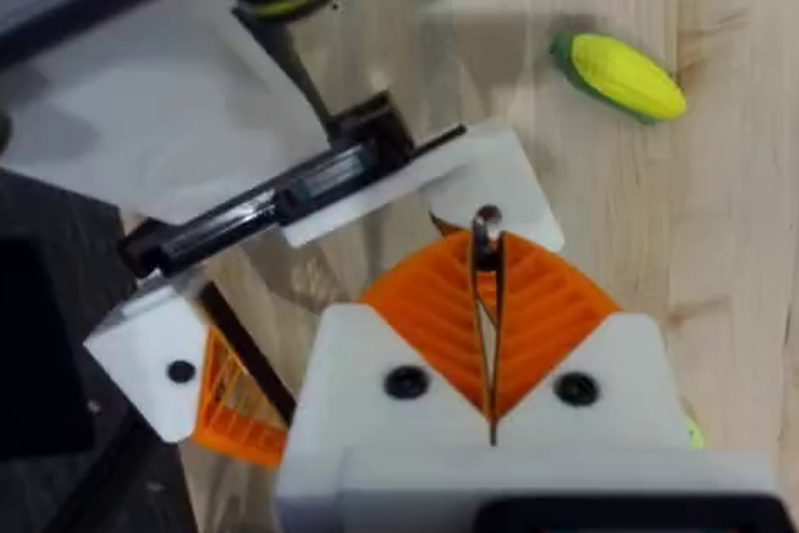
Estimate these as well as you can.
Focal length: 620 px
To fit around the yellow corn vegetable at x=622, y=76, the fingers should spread 3.4 cm.
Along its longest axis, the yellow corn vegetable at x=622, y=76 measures 9.0 cm.
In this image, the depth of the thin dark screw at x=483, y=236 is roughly 19.0 cm.
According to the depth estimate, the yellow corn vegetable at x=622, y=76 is 36.2 cm from the camera.
